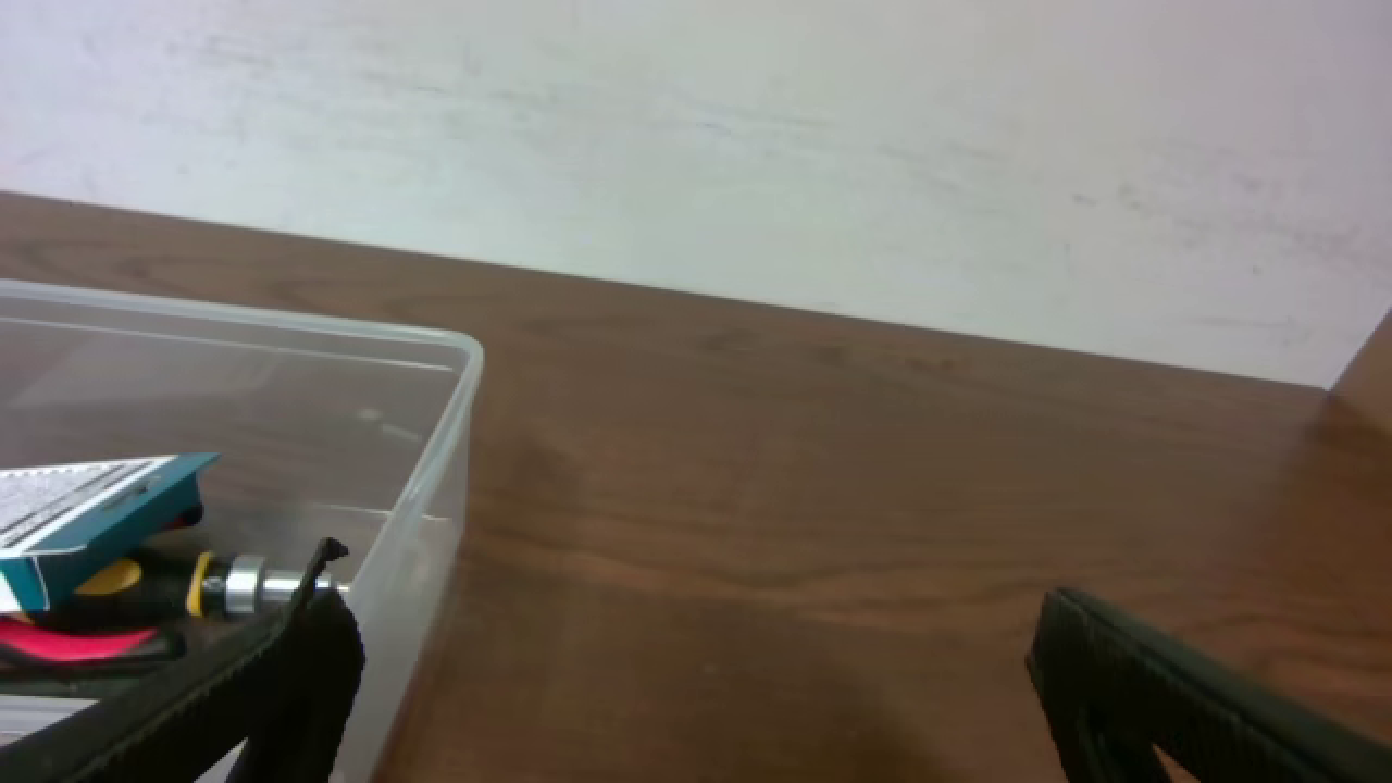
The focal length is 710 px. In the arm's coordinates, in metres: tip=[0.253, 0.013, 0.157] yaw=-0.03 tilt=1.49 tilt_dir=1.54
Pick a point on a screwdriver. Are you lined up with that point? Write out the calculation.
Screwdriver: at (157, 588)
Spot straight below the gripper: below the image
Error right in the image: about -0.185 m
Error up in the image: about 0.121 m
Image right, in the arm's axes = (cos(yaw), sin(yaw)) = (cos(-0.03), sin(-0.03)) = (1.000, -0.030)
Image up, in the arm's axes = (-sin(yaw), cos(yaw)) = (0.030, 1.000)
Move = error right * image right + error up * image up = -0.185 * (1.000, -0.030) + 0.121 * (0.030, 1.000) = (-0.181, 0.127) m
New position = tip + move = (0.253, 0.013) + (-0.181, 0.127) = (0.072, 0.140) m
Length of the move = sqrt((-0.181)^2 + 0.127^2) = 0.221 m
Lined up (within 0.02 m)? 0.221 >= 0.02, so no
